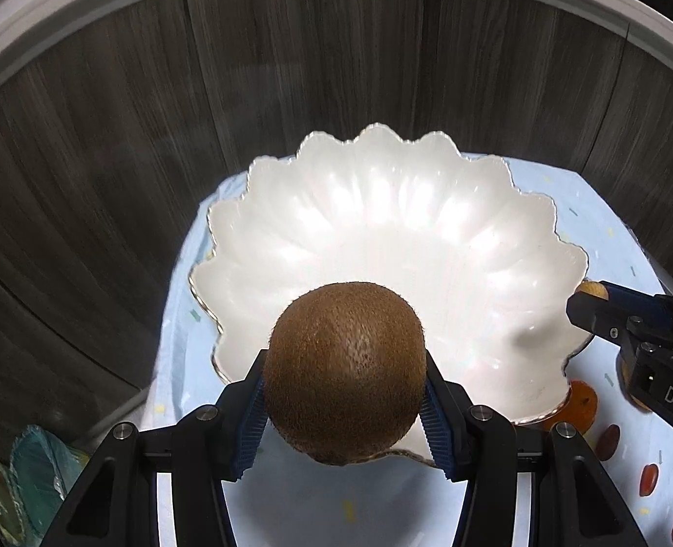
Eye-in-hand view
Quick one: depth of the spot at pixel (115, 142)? In camera coordinates, the spot at pixel (115, 142) has a depth of 26.8 centimeters.
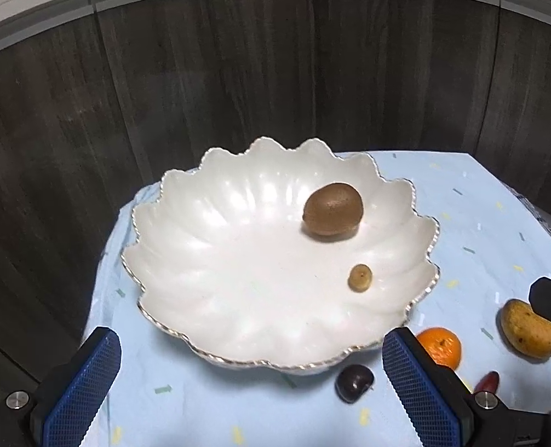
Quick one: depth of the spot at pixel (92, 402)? In camera coordinates, the spot at pixel (92, 402) has a depth of 7.6 centimeters.
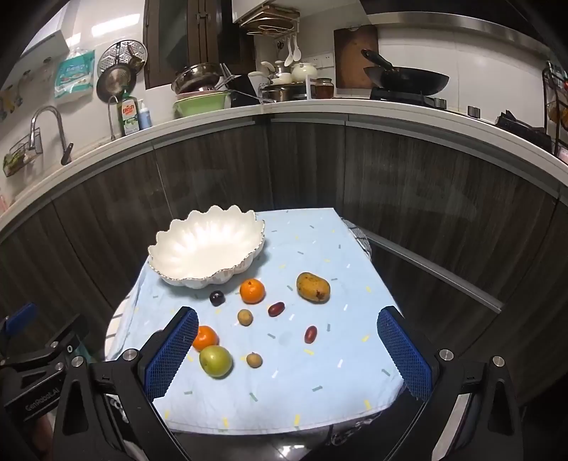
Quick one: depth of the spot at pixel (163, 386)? In camera coordinates, the spot at pixel (163, 386) has a depth of 6.4 centimeters.
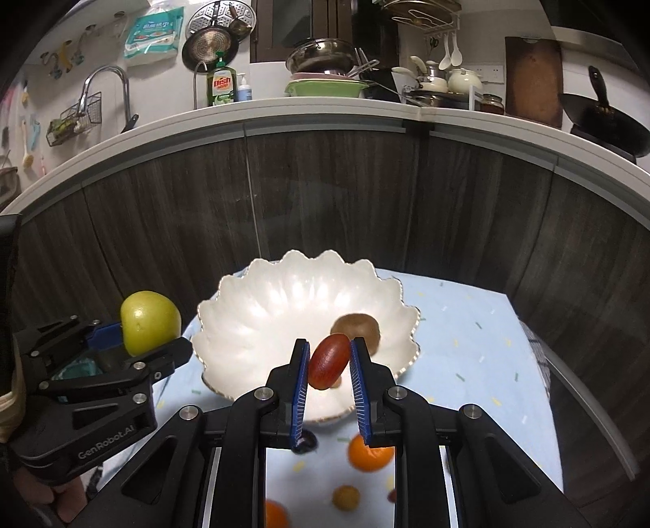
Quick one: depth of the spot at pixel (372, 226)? In camera coordinates, the spot at pixel (372, 226) has a depth of 66.9 centimeters.
